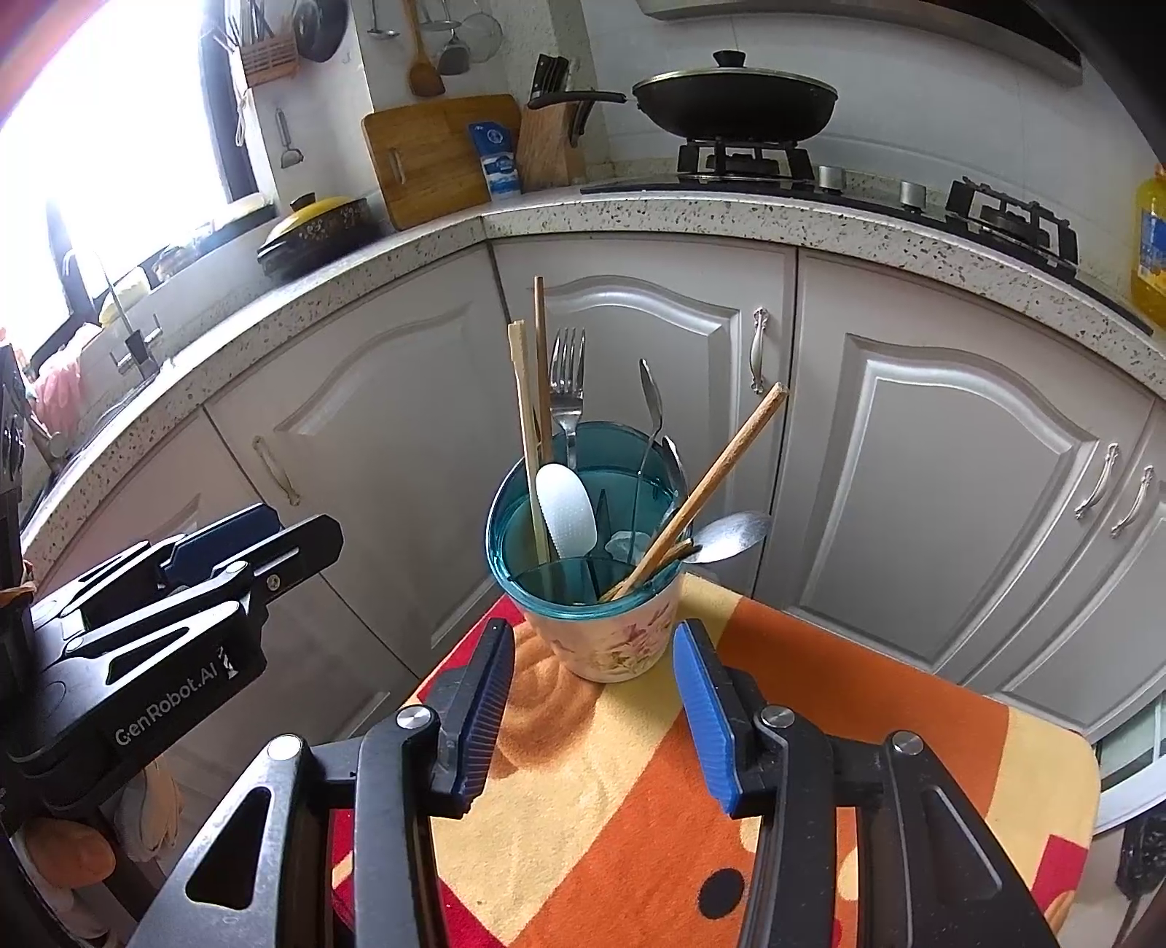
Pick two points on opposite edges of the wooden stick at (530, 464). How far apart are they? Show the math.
Real size ≈ 15.6 cm
Endpoints: (515, 321), (541, 564)
Size in pixels = √((541 − 515)² + (564 − 321)²) = 244 px
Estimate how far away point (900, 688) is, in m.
0.255
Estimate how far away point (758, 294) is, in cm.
41.3
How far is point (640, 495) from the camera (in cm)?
28.9
